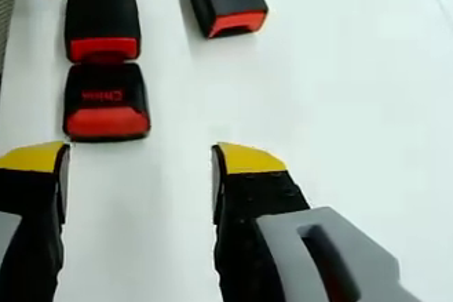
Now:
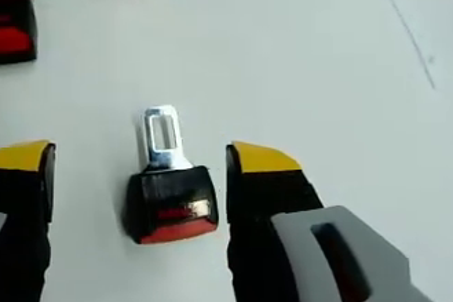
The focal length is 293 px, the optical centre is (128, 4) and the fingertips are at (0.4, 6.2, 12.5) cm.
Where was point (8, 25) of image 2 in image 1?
[120, 105]
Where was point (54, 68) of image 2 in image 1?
[169, 144]
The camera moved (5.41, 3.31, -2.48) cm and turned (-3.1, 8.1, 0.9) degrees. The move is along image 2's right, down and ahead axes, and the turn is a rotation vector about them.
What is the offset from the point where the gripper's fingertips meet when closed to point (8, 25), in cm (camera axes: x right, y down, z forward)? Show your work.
In image 1: (120, 105)
Lens distortion: too large to triangulate
Depth ≈ 18.0 cm
Right of the camera ≈ -7.8 cm
Down from the camera ≈ 1.4 cm
Offset = (right, down, depth) − fingertips = (-7.8, 1.4, 18.0) − (0.4, 6.2, 12.5) = (-8.2, -4.8, 5.5) cm
Between the fingers? no
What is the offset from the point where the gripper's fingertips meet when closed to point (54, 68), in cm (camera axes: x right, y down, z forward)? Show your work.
In image 1: (169, 144)
Lens distortion: too large to triangulate
Depth ≈ 20.1 cm
Right of the camera ≈ -5.3 cm
Down from the camera ≈ 4.5 cm
Offset = (right, down, depth) − fingertips = (-5.3, 4.5, 20.1) − (0.4, 6.2, 12.5) = (-5.7, -1.7, 7.6) cm
Between the fingers? no
